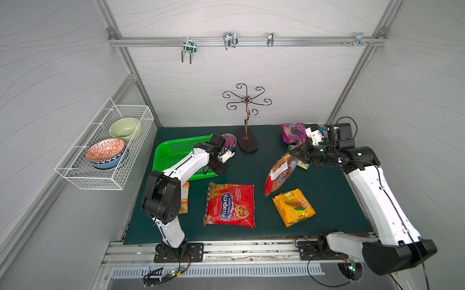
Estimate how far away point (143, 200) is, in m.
0.491
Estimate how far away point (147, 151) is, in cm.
111.5
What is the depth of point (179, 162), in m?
0.556
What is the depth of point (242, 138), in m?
1.143
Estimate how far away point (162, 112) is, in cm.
116.6
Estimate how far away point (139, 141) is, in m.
0.703
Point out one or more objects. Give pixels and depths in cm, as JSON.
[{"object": "orange patterned bowl", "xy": [102, 149], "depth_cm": 64.3}, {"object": "metal jewelry tree stand", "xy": [246, 138], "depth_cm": 114.5}, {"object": "blue bowl", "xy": [111, 163], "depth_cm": 58.0}]
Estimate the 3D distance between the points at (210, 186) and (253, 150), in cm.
34.0
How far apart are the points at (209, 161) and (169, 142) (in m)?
0.471
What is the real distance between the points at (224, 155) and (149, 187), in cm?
39.6
